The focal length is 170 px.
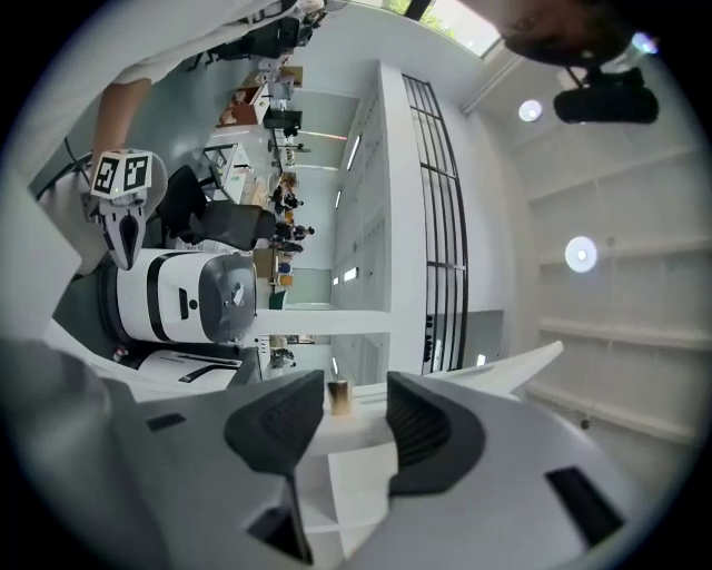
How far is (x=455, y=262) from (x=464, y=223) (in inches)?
26.35

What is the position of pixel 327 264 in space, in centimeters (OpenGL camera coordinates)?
(-114.5, 90.1, -640.6)

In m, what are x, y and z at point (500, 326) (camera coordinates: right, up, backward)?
(2.762, -0.755, -2.645)

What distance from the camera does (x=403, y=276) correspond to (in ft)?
5.911

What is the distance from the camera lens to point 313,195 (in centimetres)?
593.3

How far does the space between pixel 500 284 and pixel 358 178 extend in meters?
3.922

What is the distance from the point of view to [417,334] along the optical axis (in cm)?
185.9

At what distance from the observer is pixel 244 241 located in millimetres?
1286

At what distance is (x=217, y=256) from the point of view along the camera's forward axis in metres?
0.789

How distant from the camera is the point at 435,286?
214.5 cm

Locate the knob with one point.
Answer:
(337, 397)

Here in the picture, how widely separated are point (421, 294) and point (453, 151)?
112.30 inches

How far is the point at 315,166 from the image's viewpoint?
560.1 cm

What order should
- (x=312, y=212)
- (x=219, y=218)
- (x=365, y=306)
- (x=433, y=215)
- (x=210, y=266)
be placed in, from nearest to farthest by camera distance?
1. (x=210, y=266)
2. (x=219, y=218)
3. (x=433, y=215)
4. (x=365, y=306)
5. (x=312, y=212)

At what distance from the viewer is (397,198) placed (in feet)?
6.014

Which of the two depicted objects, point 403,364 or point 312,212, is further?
point 312,212

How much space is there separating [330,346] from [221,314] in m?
6.140

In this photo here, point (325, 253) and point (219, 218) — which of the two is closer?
point (219, 218)
